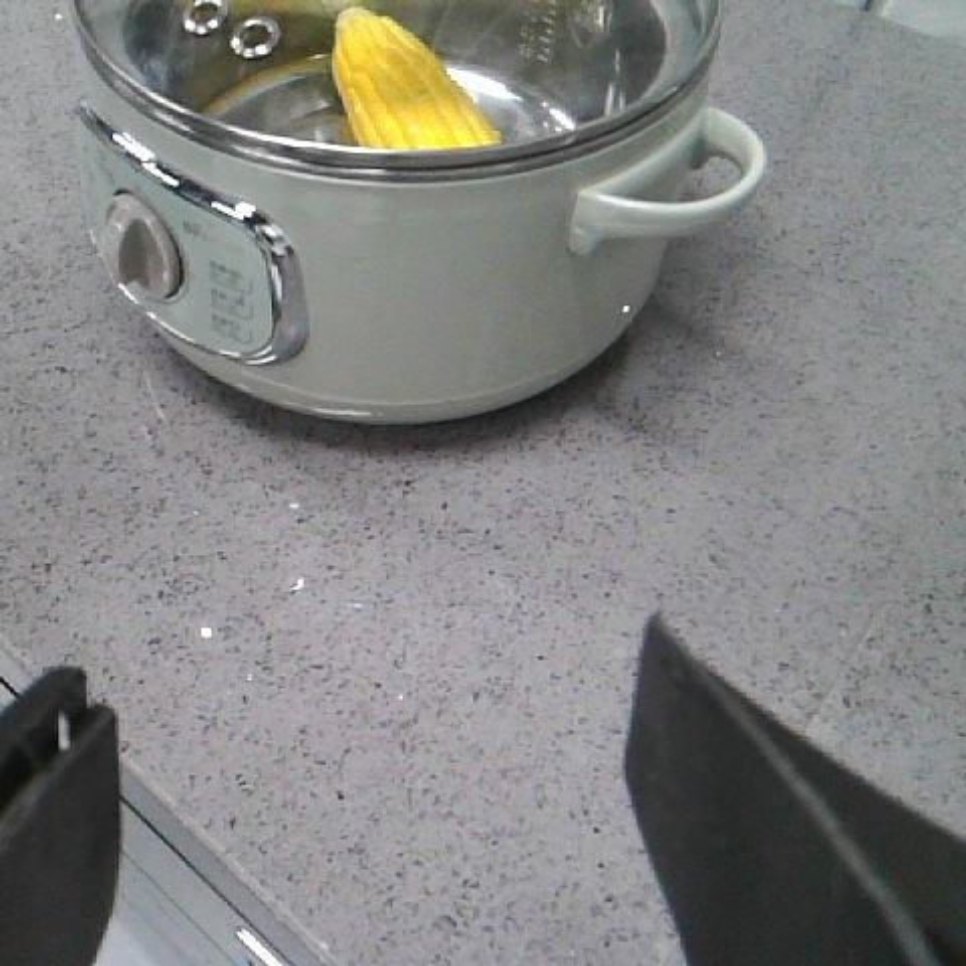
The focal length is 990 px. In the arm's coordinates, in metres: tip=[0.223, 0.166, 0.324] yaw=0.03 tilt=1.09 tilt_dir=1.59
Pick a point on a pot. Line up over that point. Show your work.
Pot: at (343, 280)
Where the gripper would land: below the image
Offset right in the image ≈ -0.004 m
Offset up in the image ≈ 0.212 m
Image right, in the arm's axes = (cos(yaw), sin(yaw)) = (cos(0.03), sin(0.03)) = (1.000, 0.030)
Image up, in the arm's axes = (-sin(yaw), cos(yaw)) = (-0.030, 1.000)
Move = offset right × image right + offset up × image up = -0.004 × (1.000, 0.030) + 0.212 × (-0.030, 1.000) = (-0.010, 0.212) m
New position = tip + move = (0.223, 0.166) + (-0.010, 0.212) = (0.213, 0.378) m
Distance to move = √((-0.010)² + 0.212²) = 0.212 m
Lined up already (within 0.02 m)? 0.212 ≥ 0.02, so no
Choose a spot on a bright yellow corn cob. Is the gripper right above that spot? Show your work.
Bright yellow corn cob: at (401, 99)
Where the gripper would land: below the image
Offset right in the image ≈ 0.021 m
Offset up in the image ≈ 0.326 m
Image right, in the arm's axes = (cos(yaw), sin(yaw)) = (cos(0.03), sin(0.03)) = (1.000, 0.030)
Image up, in the arm's axes = (-sin(yaw), cos(yaw)) = (-0.030, 1.000)
Move = offset right × image right + offset up × image up = 0.021 × (1.000, 0.030) + 0.326 × (-0.030, 1.000) = (0.011, 0.327) m
New position = tip + move = (0.223, 0.166) + (0.011, 0.327) = (0.234, 0.493) m
Distance to move = √(0.011² + 0.327²) = 0.327 m
Lined up (within 0.02 m)? 0.327 ≥ 0.02, so no
